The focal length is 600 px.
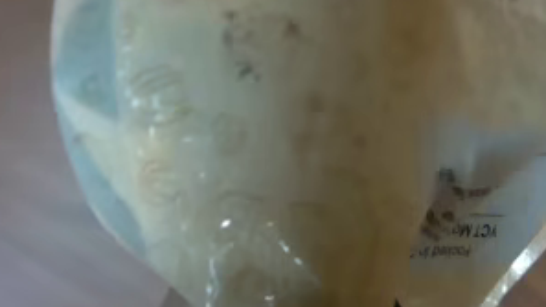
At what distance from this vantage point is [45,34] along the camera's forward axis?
0.649 feet

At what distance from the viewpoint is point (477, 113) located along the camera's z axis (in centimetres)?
16.8

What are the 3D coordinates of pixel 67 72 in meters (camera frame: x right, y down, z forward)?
(-0.065, -0.027, 0.199)

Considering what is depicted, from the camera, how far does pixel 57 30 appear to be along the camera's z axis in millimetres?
195

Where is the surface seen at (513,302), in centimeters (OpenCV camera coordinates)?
(8.2, 5.0, 20.0)

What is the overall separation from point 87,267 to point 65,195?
0.029 metres

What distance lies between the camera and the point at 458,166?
174mm

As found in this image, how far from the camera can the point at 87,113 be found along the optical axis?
0.201 m

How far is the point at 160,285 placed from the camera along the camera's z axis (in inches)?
9.05

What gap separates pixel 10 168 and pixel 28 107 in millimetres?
26

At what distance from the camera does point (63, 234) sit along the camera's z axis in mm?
230

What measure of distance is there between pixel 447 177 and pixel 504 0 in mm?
54

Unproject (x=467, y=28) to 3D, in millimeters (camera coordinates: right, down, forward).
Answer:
(56, -35, 162)

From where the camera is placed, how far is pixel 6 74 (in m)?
0.208

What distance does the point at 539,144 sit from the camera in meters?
0.170
